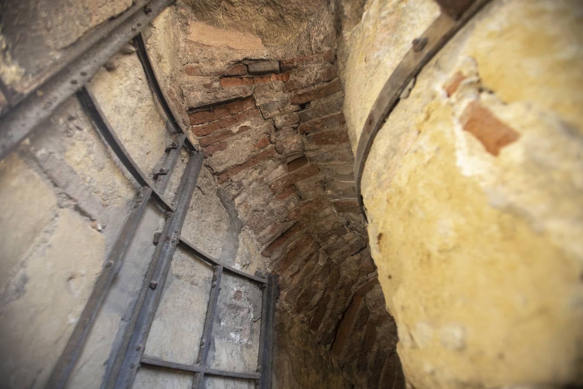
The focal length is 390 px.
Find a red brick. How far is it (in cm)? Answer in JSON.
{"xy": [253, 80], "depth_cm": 148.6}
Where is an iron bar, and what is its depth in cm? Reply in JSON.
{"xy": [116, 143], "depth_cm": 106.6}
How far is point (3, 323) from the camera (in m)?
0.793
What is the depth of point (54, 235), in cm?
90.7
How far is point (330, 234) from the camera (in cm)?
182.2
